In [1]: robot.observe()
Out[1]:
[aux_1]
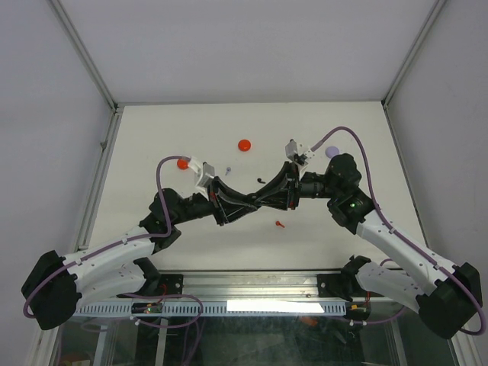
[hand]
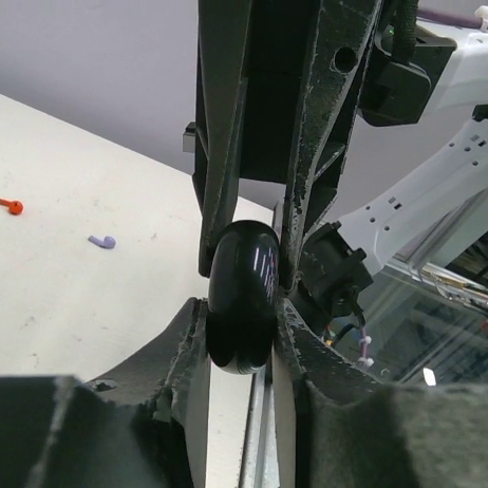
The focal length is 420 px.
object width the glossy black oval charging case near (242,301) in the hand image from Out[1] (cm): 2
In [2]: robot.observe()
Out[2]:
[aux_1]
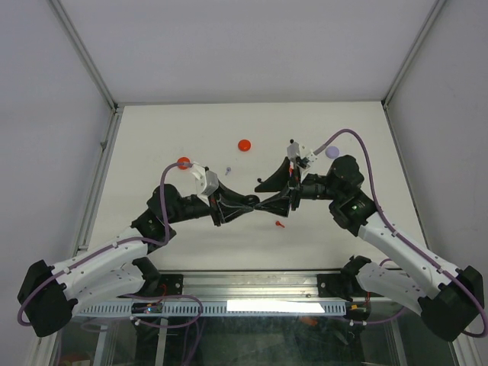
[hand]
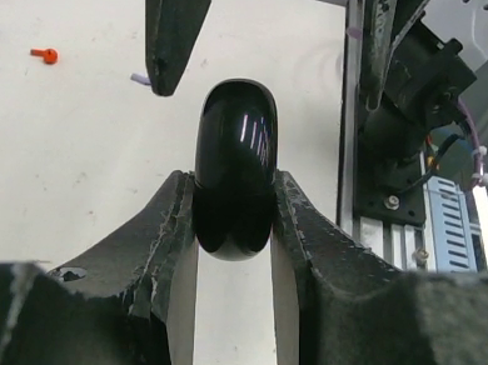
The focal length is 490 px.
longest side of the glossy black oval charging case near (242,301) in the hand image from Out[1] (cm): 5
